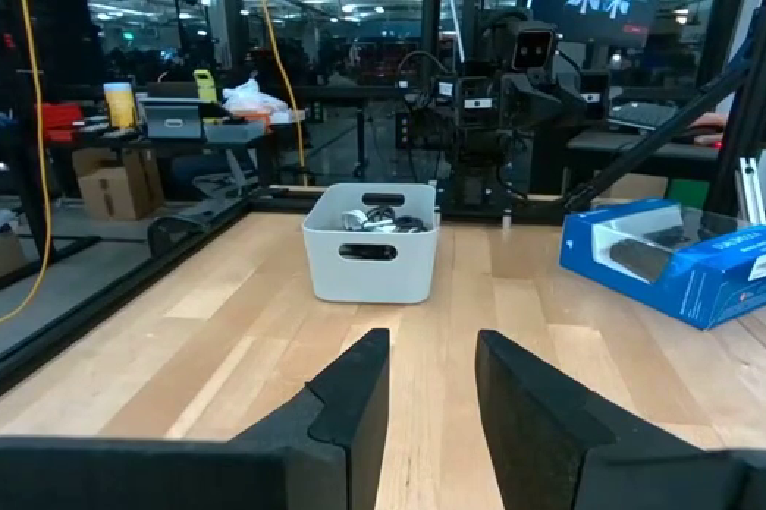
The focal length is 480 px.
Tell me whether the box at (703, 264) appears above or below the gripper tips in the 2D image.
Above.

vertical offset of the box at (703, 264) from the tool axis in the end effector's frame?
Down 9.1 centimetres.

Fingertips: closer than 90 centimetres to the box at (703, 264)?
Yes.

